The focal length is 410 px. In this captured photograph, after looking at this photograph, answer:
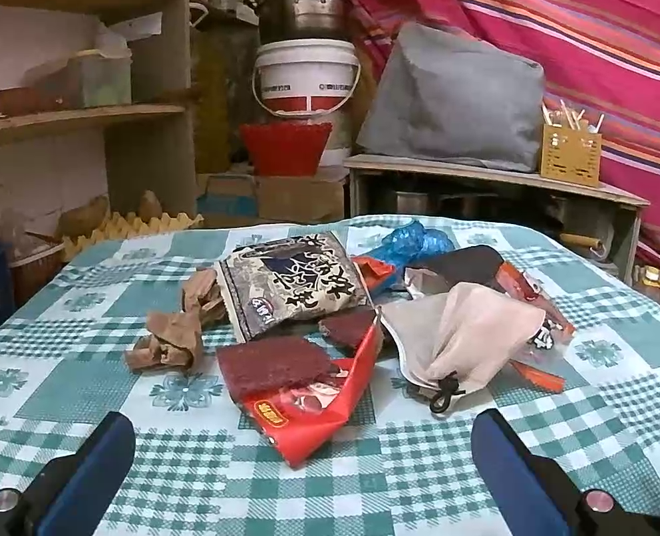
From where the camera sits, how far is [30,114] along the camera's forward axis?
0.476m

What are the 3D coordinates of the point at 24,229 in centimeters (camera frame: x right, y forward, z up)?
(-50.9, 55.0, 7.7)

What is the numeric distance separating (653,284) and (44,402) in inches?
55.99

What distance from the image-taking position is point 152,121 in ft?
2.822

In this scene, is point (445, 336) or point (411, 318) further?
point (411, 318)

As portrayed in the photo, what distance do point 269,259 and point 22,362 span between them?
9.19 inches

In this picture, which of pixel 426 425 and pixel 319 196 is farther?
pixel 319 196

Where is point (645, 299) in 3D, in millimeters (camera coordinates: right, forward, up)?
(359, 364, -27)

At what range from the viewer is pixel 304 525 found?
6.13 inches

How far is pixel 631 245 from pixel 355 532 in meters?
1.015

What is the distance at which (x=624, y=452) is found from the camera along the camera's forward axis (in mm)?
177

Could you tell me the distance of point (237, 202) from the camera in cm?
90.7

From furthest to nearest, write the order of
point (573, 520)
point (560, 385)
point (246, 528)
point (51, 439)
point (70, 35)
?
1. point (70, 35)
2. point (560, 385)
3. point (51, 439)
4. point (246, 528)
5. point (573, 520)

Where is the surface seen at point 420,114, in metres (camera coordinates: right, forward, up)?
(0.238, 0.999, 0.399)

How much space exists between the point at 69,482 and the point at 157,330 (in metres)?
0.187

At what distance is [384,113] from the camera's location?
1078mm

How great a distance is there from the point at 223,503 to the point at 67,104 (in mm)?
743

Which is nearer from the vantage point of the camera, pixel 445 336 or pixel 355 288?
pixel 445 336

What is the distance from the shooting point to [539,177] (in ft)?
2.883

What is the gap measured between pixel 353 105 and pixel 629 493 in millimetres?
1159

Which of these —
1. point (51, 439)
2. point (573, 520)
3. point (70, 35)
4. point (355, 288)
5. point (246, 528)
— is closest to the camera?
point (573, 520)

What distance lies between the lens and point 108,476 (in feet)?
0.270

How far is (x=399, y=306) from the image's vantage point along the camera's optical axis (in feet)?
0.930
